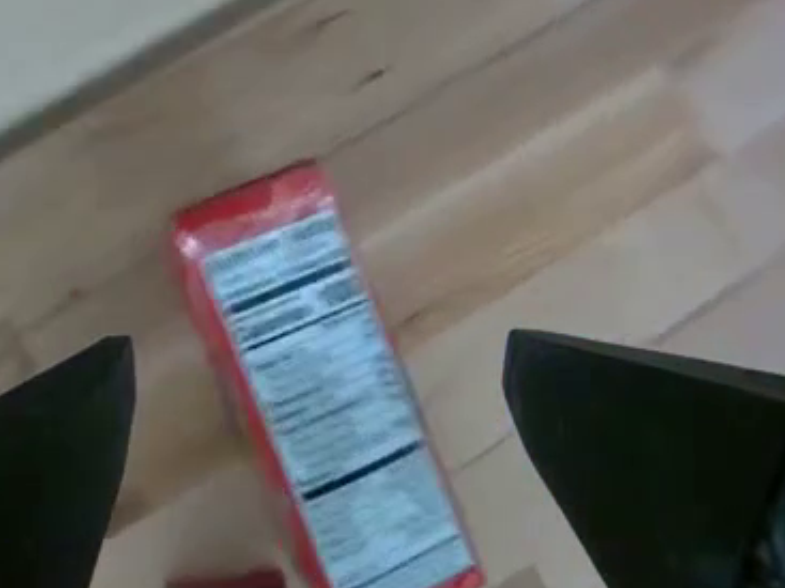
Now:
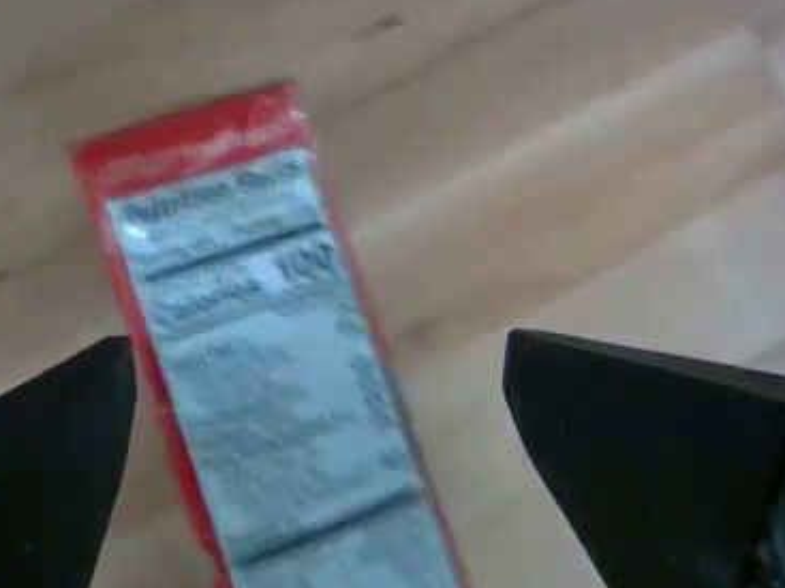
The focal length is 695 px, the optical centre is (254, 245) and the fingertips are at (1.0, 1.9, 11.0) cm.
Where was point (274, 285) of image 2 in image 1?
[319, 308]
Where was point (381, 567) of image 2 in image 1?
[399, 494]
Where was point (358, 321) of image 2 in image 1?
[377, 327]
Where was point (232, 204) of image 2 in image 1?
[285, 253]
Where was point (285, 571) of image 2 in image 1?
[336, 500]
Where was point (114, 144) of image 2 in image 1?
[200, 214]
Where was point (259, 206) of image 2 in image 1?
[305, 253]
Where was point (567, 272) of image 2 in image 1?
[523, 267]
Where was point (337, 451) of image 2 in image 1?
[367, 419]
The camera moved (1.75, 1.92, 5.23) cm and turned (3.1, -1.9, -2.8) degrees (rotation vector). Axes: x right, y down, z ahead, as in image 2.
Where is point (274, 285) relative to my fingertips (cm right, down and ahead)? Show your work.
Same point in image 1: (319, 308)
Lens distortion: small
Without the rotation = (319, 308) rotated by (-3.1, 1.9, 2.8) degrees = (339, 350)
Shift in x = 339 - 274 = 65 px
Pixels from centre = 339 - 254 = 85 px
Depth = (focal length * move right - pixels from centre * move ahead) / shift = (695 * 1.75 - 85 * 5.23) / 65 = (1216.25 - 444.55) / 65 = 771.7 / 65 = 11.9 cm
Right of the camera = (x - centre x) * depth / focal length = (274 - 254) * 11.9 / 695 = 0.3 cm
Down from the camera = (y - centre y) * depth / focal length = (285 - 245) * 11.9 / 695 = 0.7 cm
Offset = (right, down, depth) - fingertips = (0.3, 0.7, 11.9) - (1.0, 1.9, 11.0) = (-0.7, -1.2, 0.9) cm
Between the fingers? maybe
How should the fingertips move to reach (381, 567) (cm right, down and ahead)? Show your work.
Same point in image 1: (399, 494)
Lens distortion: small
Without the rotation = (399, 494) rotated by (-3.1, 1.9, 2.8) degrees = (413, 547)
Shift in x = 413 - 381 = 32 px
Pixels from centre = 413 - 254 = 159 px
Depth = (focal length * move right - pixels from centre * move ahead) / shift = (695 * 1.75 - 159 * 5.23) / 32 = (1216.25 - 831.57) / 32 = 384.68 / 32 = 12.0 cm
Right of the camera = (x - centre x) * depth / focal length = (381 - 254) * 12.0 / 695 = 2.2 cm
Down from the camera = (y - centre y) * depth / focal length = (567 - 245) * 12.0 / 695 = 5.6 cm
Offset = (right, down, depth) - fingertips = (2.2, 5.6, 12.0) - (1.0, 1.9, 11.0) = (1.2, 3.7, 1.0) cm
Between the fingers? no
